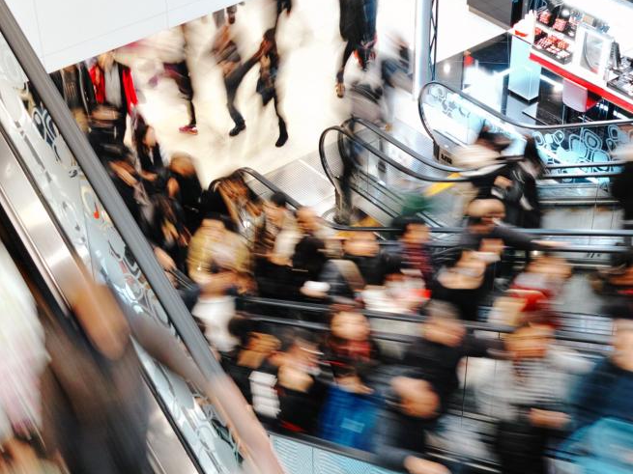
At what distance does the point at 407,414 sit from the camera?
4.21 m

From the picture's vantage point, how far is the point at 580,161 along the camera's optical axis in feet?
38.5

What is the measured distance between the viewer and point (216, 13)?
8.89 metres

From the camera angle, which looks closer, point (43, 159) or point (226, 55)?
point (43, 159)

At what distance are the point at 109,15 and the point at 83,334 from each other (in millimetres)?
5048

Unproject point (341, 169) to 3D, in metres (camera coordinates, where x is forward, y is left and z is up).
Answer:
(9.73, -0.25, 0.68)

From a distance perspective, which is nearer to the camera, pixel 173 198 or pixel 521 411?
pixel 521 411

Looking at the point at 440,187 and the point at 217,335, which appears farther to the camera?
the point at 440,187

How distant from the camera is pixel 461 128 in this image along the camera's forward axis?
1125cm

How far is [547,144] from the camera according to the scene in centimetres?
1204

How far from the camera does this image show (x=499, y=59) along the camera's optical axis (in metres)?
13.3

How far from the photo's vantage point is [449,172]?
8.59 meters

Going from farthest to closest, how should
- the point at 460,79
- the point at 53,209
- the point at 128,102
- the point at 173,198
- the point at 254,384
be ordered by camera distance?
1. the point at 460,79
2. the point at 128,102
3. the point at 173,198
4. the point at 254,384
5. the point at 53,209

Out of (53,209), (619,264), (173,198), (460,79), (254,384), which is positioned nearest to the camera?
(53,209)

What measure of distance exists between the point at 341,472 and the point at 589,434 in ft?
3.55

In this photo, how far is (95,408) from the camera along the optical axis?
3453mm

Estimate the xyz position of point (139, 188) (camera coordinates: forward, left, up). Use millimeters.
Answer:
(7366, 1360, 372)

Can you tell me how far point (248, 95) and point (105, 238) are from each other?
20.6 feet

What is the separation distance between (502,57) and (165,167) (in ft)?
20.9

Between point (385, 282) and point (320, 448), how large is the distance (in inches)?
76.2

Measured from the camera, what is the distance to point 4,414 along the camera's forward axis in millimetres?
3365

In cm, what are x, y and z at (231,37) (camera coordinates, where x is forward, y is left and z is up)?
(921, 82, 192)

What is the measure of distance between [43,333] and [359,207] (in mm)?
6004
